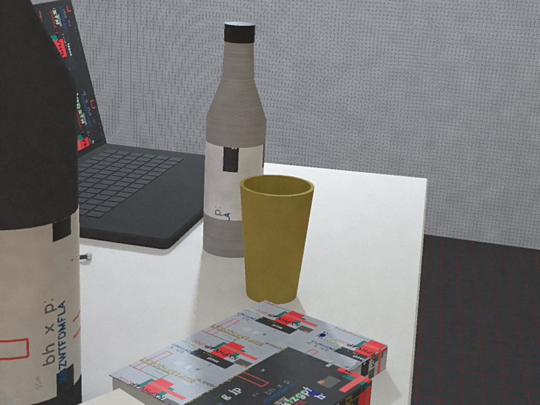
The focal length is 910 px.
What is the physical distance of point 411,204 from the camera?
1121mm

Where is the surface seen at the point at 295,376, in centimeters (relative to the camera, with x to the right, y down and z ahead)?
(1.5, 10.4, 54.3)

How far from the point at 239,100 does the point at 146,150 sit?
403 mm

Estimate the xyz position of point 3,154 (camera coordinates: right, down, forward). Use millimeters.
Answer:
(-149, -27, 507)

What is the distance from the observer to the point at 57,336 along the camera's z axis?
0.559 meters

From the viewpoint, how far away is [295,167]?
1255 millimetres

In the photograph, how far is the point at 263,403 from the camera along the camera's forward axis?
1.679ft

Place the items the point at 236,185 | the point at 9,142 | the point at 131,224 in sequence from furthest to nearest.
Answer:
the point at 131,224 > the point at 236,185 > the point at 9,142

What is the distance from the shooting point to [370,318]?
0.798 m

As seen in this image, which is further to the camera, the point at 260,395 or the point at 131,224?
the point at 131,224

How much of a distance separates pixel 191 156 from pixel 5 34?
734 mm

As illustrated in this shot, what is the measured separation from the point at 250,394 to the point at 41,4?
2.586 ft

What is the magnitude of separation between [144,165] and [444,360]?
131.4 cm

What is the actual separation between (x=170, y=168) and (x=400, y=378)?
561 mm

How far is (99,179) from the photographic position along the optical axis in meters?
1.110

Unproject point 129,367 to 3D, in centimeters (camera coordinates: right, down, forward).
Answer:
(-10.0, 11.8, 65.1)

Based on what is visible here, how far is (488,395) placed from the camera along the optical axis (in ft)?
6.920

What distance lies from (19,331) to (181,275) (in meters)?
0.335

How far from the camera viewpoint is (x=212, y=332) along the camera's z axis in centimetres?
71.1

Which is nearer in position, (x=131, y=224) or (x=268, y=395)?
(x=268, y=395)

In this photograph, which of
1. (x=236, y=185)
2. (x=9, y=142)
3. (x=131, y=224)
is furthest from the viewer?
(x=131, y=224)

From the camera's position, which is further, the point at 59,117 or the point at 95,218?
the point at 95,218

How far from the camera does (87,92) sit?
49.13 inches
